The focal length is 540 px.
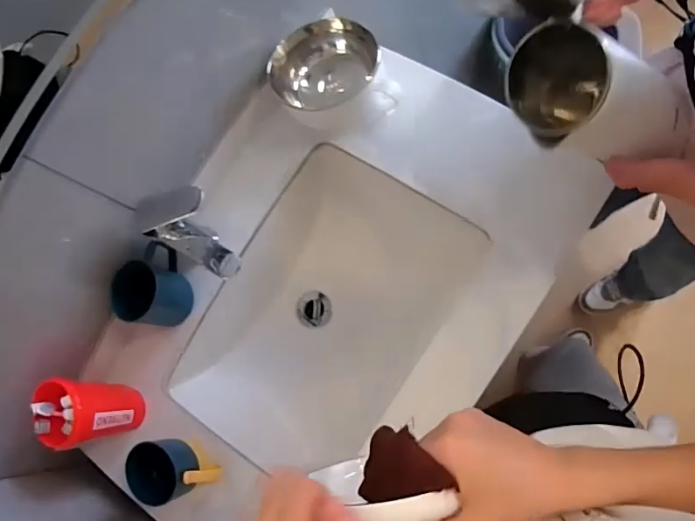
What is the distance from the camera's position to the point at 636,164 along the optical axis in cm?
54.4

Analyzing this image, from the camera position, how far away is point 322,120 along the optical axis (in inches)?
31.15

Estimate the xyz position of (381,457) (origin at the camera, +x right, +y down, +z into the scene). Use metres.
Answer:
(0.022, 0.134, 0.351)

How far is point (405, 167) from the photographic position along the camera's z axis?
743 mm

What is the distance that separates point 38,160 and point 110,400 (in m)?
0.353

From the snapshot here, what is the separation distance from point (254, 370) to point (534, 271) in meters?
0.489

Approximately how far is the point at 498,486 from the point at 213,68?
62.1cm

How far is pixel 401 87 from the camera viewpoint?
29.95 inches

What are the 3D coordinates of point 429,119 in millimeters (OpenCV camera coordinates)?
(109, -202, 739)

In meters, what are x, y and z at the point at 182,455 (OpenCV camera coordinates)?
(-0.223, 0.244, 0.653)

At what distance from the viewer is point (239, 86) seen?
2.446 feet

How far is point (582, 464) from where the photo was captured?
328 millimetres

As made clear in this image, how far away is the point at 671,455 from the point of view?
1.049ft

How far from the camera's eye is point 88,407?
62.4 centimetres

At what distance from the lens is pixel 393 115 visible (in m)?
0.760
